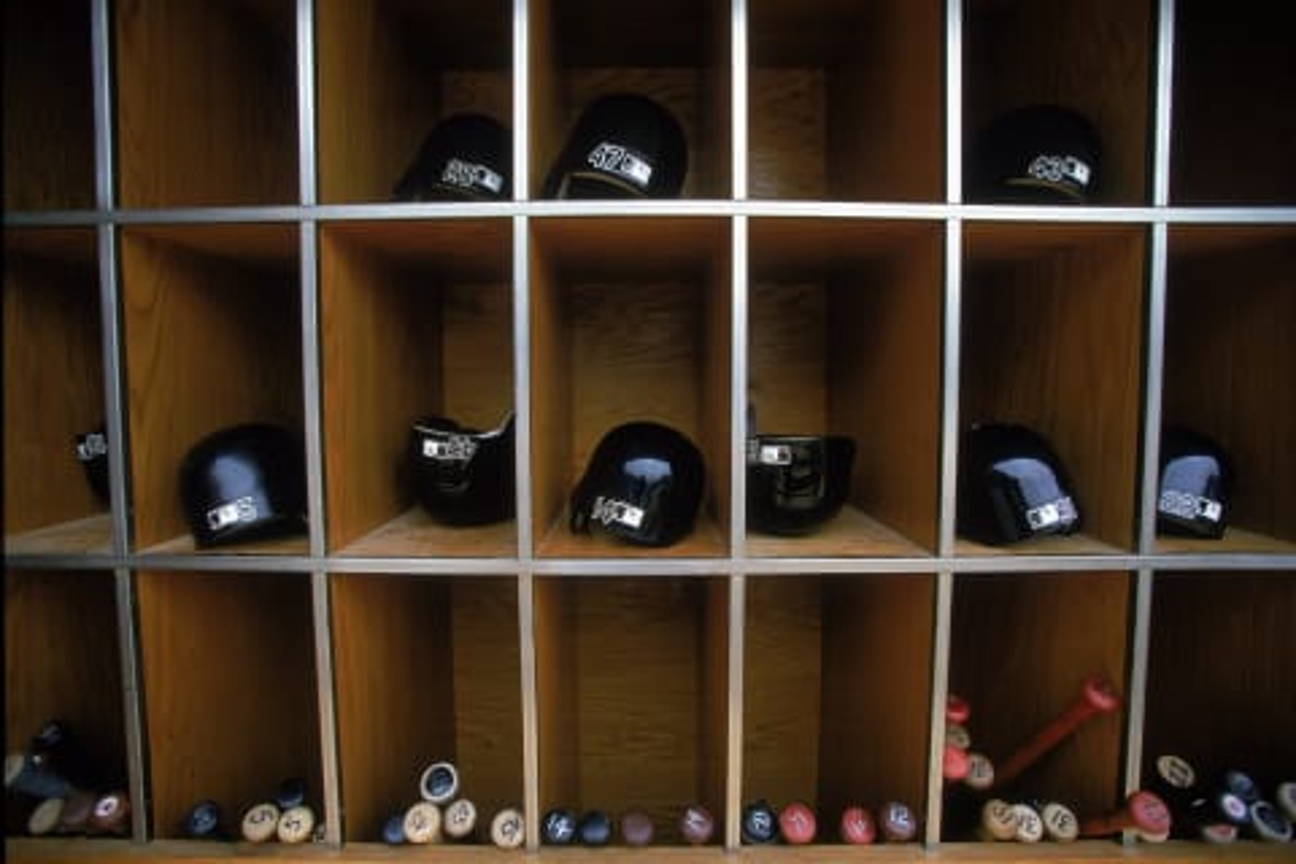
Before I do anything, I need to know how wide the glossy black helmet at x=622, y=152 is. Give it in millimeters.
It measures about 236 millimeters.

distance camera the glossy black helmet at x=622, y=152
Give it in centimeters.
113.5 centimeters or so.

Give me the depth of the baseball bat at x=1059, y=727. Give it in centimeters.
The baseball bat at x=1059, y=727 sits about 113.0 centimeters away.

